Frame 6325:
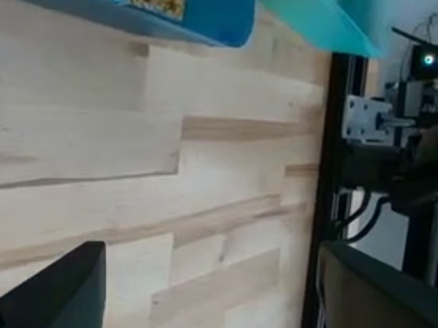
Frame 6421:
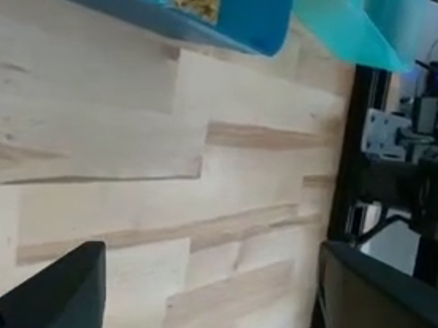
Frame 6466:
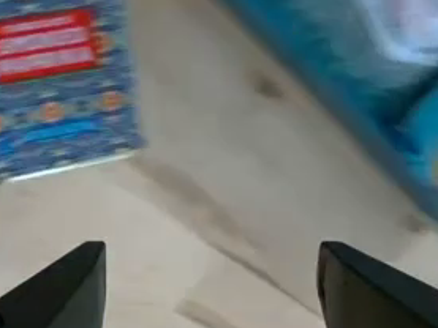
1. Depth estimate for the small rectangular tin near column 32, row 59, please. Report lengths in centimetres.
Somewhere near 17.5 cm.
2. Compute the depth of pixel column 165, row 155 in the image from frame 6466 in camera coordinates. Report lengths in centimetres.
That's 25.5 cm.
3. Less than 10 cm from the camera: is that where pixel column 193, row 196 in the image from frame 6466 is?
no
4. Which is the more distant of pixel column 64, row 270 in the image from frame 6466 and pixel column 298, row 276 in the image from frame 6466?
It's pixel column 298, row 276 in the image from frame 6466.
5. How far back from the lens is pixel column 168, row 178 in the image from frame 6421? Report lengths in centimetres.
Pixel column 168, row 178 in the image from frame 6421 sits about 34.6 cm away.
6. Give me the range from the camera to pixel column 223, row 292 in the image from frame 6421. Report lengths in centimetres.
Somewhere near 43.6 cm.
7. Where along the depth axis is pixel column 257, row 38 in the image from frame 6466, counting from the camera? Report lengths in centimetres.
Somewhere near 24.9 cm.
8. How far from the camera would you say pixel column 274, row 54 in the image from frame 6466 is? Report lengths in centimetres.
Pixel column 274, row 54 in the image from frame 6466 sits about 24.6 cm away.
